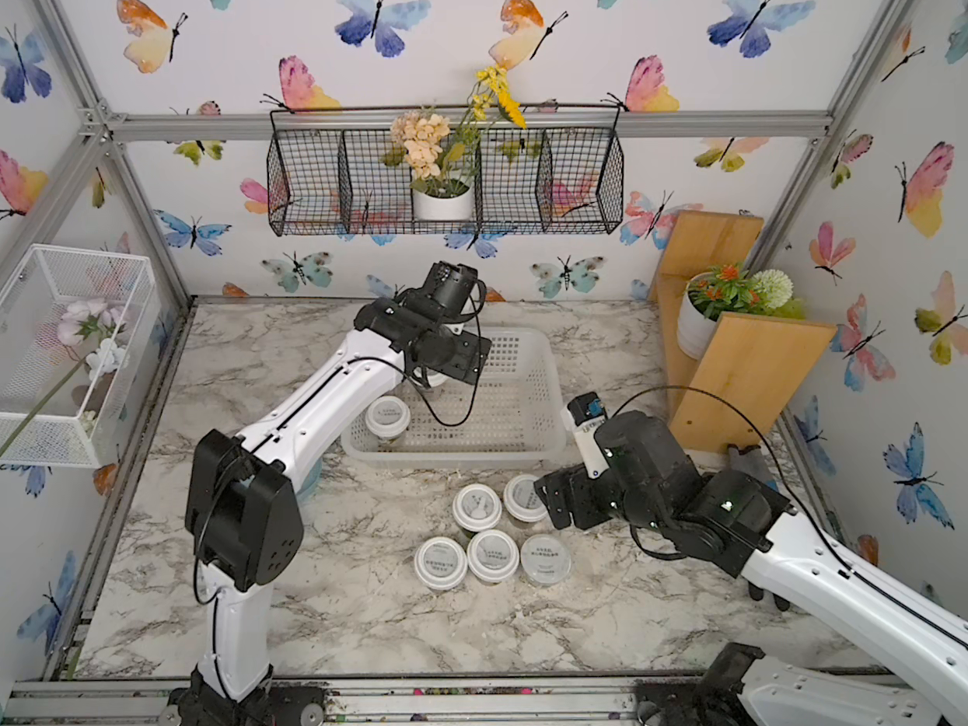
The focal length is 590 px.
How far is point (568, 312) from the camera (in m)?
1.222
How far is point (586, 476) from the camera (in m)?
0.672
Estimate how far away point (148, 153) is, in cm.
101.9
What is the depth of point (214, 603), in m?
0.569
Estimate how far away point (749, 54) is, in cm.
89.7
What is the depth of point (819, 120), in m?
0.953
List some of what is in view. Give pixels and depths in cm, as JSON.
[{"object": "yogurt cup", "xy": [475, 507], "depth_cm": 87.1}, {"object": "aluminium base rail", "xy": [323, 719], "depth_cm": 74.7}, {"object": "yogurt cup without cap", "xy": [545, 559], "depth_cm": 83.8}, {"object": "white wire mesh box", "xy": [61, 358], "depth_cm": 75.2}, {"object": "pink artificial flower stem", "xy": [91, 332], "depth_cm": 76.6}, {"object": "white pot beige flowers", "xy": [438, 151], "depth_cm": 84.1}]
